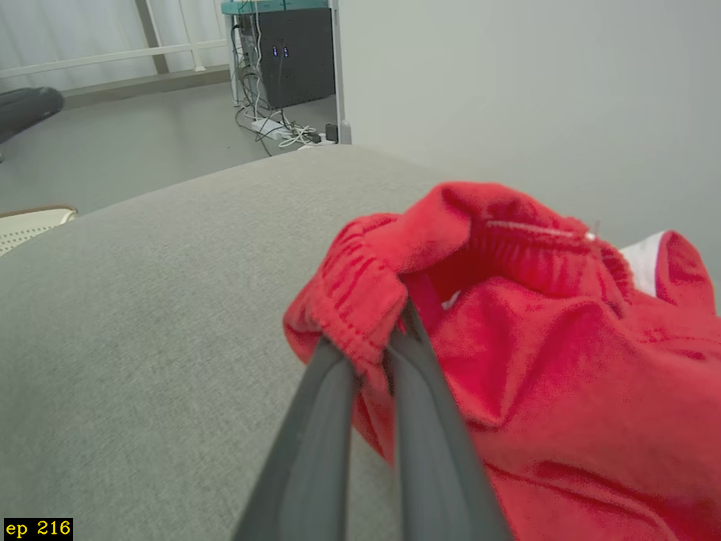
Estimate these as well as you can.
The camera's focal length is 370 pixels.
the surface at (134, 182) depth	1.5 m
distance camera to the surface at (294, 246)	0.3 m
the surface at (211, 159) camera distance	1.5 m
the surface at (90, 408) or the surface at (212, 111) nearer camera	The surface at (90, 408)
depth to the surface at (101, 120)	2.2 m
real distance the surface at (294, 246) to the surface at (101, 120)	2.5 m
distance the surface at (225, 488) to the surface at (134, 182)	1.6 m
